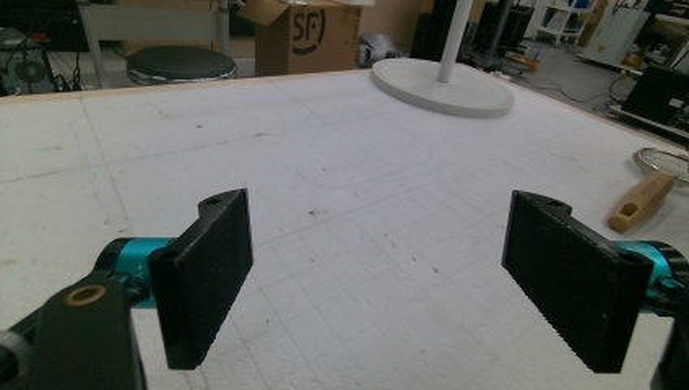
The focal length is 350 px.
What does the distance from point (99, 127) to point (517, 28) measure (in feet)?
12.445

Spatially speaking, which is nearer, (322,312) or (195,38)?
(322,312)

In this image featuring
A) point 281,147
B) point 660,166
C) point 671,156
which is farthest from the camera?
point 671,156

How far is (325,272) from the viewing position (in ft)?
0.673

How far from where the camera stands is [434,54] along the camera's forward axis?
2574 millimetres

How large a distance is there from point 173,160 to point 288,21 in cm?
156.7

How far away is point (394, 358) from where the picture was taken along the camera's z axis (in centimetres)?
16.7

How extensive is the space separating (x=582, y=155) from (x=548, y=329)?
0.988 ft

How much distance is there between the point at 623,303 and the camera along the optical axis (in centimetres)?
6.5

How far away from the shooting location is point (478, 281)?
21.7 centimetres

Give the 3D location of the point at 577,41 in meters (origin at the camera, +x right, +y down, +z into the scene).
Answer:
(2.632, -1.740, 3.951)

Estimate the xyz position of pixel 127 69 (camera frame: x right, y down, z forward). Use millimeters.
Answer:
(-659, -383, 1062)

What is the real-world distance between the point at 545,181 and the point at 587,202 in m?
0.040

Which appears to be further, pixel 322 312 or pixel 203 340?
pixel 322 312

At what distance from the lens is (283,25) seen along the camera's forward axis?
1.663 m

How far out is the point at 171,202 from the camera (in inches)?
9.33

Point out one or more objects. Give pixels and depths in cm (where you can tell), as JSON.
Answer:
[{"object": "handle", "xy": [642, 200], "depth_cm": 30.5}, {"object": "metal wire ring", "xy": [662, 163]}]

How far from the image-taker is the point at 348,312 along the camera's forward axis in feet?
0.604
